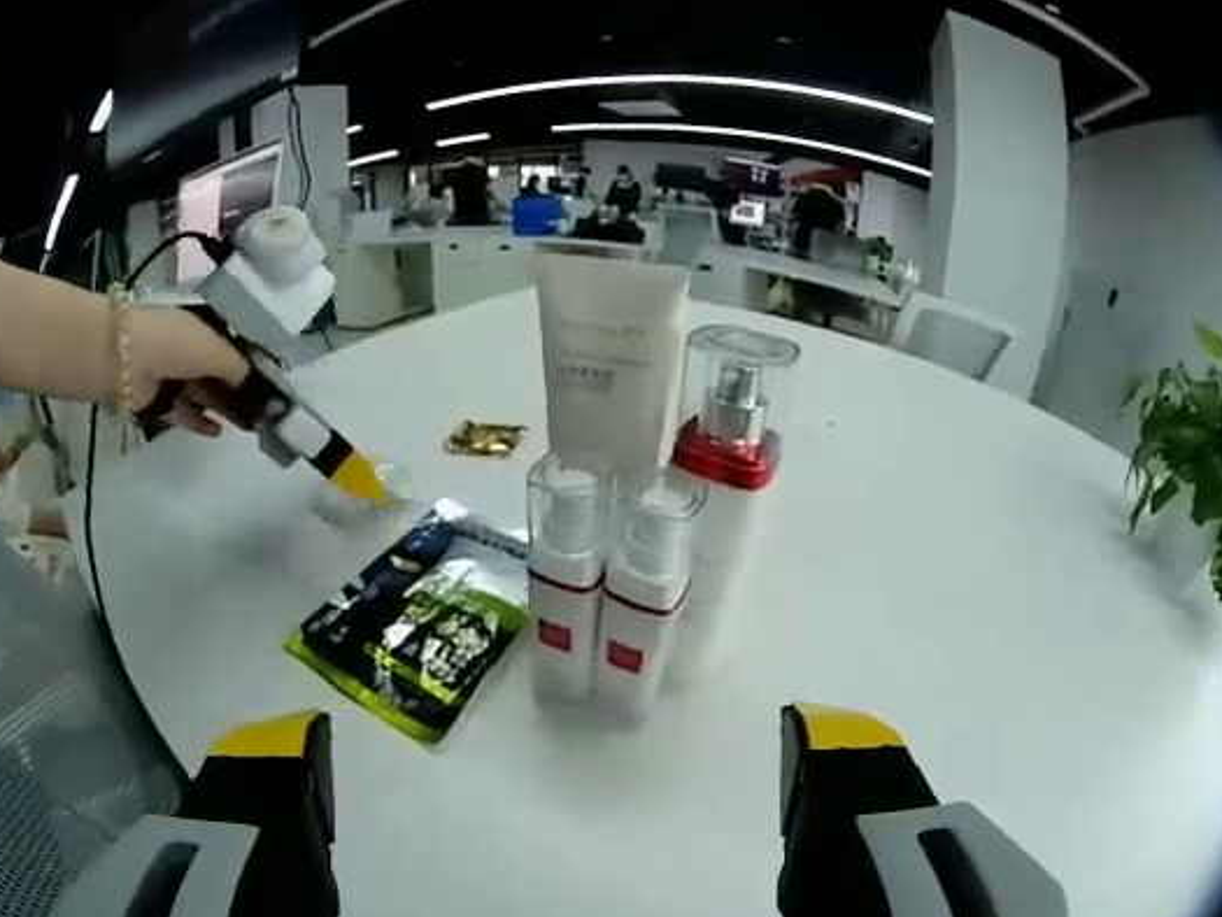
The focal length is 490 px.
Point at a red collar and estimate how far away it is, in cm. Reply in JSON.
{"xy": [727, 457], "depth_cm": 16.5}
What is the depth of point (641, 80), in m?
3.487
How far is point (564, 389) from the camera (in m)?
0.195
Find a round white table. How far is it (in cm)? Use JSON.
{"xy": [934, 638], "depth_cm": 24.0}
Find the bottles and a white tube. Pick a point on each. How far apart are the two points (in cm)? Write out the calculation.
Bottles: at (564, 603), depth ~ 18.3 cm
White tube: at (608, 359), depth ~ 18.2 cm
Difference across the image ~ 9.4 cm
Depth difference = 18.3 - 18.2 = 0.1 cm
Straight-line distance = sqrt(difference across the image**2 + depth difference**2) = sqrt(9.4**2 + 0.1**2) = 9.4 cm
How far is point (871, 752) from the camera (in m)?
0.074
